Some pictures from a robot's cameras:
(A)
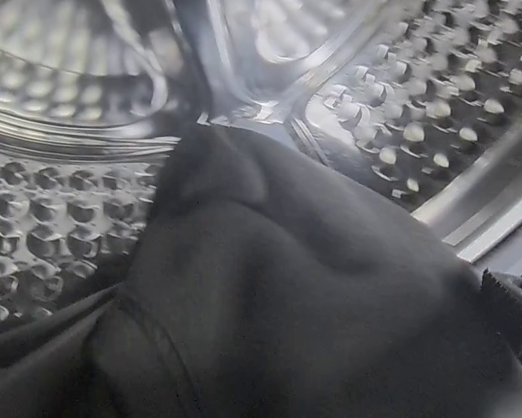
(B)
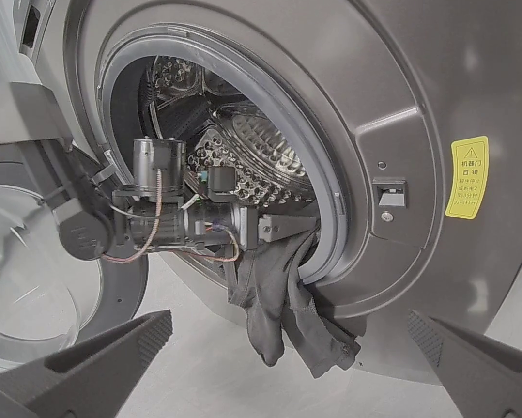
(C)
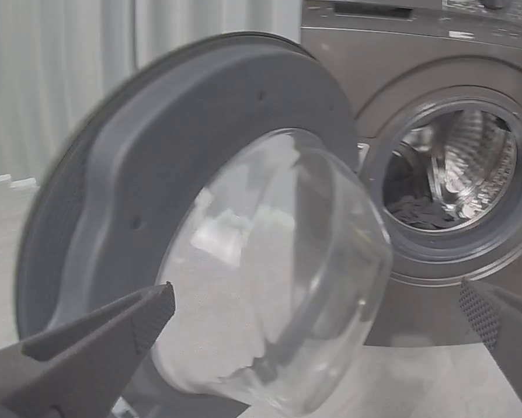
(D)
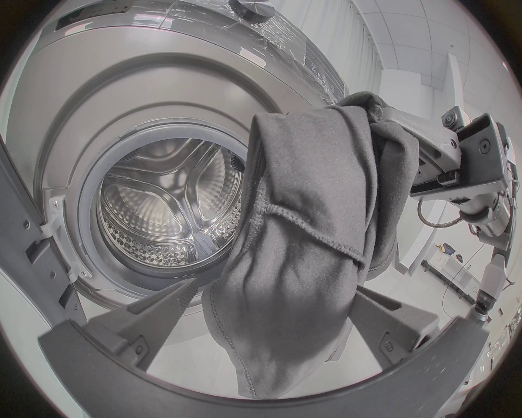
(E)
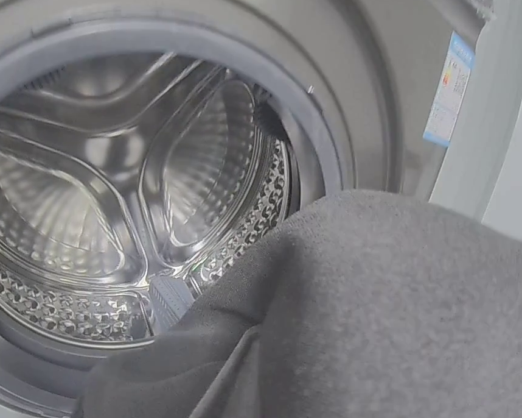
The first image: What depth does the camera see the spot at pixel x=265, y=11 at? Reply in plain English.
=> It's about 24.4cm away.
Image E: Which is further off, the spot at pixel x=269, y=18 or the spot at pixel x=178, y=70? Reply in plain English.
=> It would be the spot at pixel x=178, y=70.
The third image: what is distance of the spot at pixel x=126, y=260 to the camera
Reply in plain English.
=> About 18.4cm from the camera.
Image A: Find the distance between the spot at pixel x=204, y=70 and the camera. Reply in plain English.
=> Approximately 26.9cm.
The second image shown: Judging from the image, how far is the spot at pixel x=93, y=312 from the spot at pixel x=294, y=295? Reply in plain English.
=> My estimate is 34.2cm.
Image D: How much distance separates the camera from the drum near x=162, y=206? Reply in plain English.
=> Roughly 42.0cm from the viewpoint.
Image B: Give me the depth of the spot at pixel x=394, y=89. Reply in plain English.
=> Close to 10.6cm.
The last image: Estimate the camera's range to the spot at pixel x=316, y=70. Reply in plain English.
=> 20.4cm.
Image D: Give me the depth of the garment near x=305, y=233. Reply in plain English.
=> The garment near x=305, y=233 sits about 6.5cm away.
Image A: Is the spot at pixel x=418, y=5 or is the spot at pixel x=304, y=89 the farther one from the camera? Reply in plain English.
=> The spot at pixel x=304, y=89, I'd say.
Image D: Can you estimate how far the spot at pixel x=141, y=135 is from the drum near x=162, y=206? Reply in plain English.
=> Roughly 38.2cm.
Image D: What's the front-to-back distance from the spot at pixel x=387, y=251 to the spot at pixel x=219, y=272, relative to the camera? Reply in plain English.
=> The spot at pixel x=219, y=272 is 24.0cm farther back.
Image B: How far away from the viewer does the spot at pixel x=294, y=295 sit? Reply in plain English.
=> It's 28.9cm away.
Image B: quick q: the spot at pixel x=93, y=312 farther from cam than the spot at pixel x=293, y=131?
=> Yes
